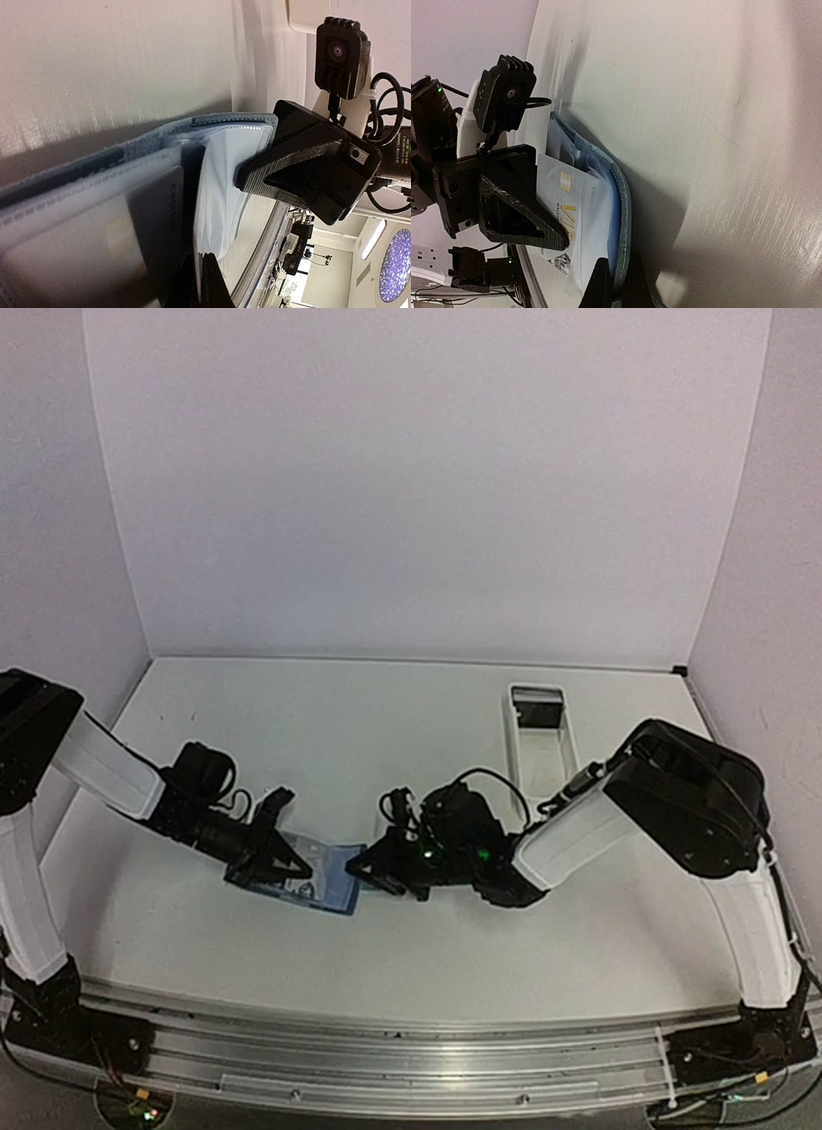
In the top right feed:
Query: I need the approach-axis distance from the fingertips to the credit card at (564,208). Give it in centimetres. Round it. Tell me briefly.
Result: 4 cm or so.
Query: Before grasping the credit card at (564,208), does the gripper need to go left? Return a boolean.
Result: true
